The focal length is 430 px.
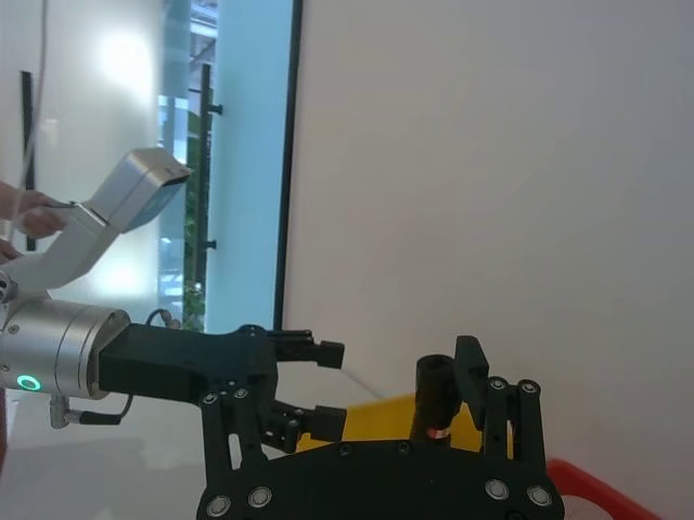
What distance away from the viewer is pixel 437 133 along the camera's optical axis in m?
0.596

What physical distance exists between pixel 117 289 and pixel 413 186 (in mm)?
1920

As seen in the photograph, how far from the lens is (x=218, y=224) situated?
147.8cm

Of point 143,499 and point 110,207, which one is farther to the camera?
point 143,499

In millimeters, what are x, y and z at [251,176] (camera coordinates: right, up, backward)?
(-276, 237, -1204)

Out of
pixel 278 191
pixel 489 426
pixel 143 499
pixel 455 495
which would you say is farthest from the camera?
pixel 278 191

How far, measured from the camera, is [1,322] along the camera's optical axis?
248 mm

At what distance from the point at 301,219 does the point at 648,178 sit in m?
0.657

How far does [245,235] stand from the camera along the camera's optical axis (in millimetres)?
1243

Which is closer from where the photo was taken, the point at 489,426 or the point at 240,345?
the point at 489,426

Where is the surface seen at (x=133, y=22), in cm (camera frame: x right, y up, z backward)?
(-97.1, 107.6, -190.7)

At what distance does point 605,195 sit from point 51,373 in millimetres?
477

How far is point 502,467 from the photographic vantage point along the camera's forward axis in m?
0.109

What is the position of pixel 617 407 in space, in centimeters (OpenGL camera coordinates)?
(26.4, -14.6, -41.5)

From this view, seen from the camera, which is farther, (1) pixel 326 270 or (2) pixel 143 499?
(1) pixel 326 270

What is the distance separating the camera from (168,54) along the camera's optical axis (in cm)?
197.7

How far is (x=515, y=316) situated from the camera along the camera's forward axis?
1.654 ft

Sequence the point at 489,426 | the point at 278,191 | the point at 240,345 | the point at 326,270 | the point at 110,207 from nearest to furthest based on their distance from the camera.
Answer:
the point at 489,426
the point at 110,207
the point at 240,345
the point at 326,270
the point at 278,191

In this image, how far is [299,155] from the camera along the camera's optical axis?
3.017ft

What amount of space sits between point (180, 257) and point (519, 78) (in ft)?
6.499

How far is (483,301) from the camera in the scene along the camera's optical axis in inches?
21.32

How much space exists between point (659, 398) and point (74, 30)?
92.88 inches

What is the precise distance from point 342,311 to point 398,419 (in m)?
0.285
